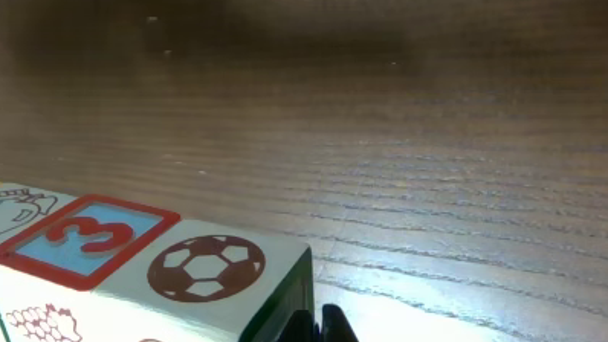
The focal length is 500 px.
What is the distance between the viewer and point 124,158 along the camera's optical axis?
0.245 meters

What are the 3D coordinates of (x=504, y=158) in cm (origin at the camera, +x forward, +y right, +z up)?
(17.4, 7.1, 0.5)

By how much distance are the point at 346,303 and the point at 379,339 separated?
0.019 meters

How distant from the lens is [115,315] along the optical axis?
3.61 inches

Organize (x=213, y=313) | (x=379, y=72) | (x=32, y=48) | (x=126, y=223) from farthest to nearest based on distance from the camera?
(x=32, y=48) → (x=379, y=72) → (x=126, y=223) → (x=213, y=313)

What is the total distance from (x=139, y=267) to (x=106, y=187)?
0.546 ft

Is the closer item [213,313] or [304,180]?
[213,313]

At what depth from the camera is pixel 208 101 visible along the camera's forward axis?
0.221m

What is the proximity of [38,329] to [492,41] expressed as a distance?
160 millimetres

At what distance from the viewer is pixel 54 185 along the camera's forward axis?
0.875ft

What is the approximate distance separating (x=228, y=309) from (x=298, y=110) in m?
0.127

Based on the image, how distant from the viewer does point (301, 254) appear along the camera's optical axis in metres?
0.103

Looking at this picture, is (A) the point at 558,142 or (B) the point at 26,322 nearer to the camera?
(B) the point at 26,322

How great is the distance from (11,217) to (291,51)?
12.2cm

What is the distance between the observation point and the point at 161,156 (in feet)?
0.771

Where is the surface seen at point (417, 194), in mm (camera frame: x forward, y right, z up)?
(188, 43, -9)

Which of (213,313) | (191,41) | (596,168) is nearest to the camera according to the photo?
(213,313)

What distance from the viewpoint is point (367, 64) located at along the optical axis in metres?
0.191

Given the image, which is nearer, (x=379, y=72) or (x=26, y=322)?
(x=26, y=322)

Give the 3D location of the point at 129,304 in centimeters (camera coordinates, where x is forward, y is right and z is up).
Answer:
(9.0, -3.2, -2.4)

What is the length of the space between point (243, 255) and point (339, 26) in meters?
0.120

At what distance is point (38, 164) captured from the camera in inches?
10.63

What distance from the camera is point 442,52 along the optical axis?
17.9 centimetres
